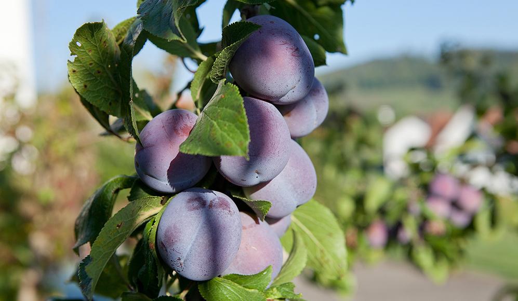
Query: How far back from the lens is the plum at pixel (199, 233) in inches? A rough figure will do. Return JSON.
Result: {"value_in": 14}
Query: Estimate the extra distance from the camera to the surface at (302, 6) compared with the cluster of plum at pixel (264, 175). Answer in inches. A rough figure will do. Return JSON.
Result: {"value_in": 4}
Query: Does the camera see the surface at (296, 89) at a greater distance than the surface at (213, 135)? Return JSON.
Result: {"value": true}
